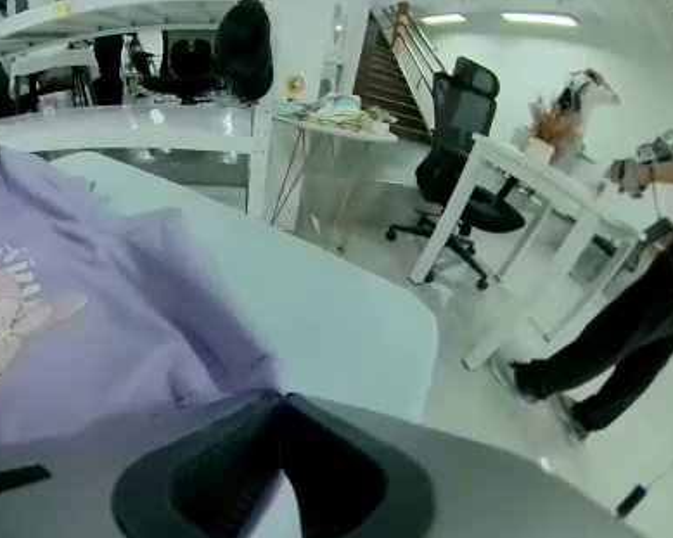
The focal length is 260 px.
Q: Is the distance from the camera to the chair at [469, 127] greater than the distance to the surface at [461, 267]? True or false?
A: False
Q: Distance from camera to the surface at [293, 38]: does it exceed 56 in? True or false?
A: False
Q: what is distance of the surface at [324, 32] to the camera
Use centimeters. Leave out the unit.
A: 83.4
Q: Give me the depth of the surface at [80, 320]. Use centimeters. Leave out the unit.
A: 12.2
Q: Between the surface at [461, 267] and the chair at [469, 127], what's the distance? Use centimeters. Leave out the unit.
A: 83.8
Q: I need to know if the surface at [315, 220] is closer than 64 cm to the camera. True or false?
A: False
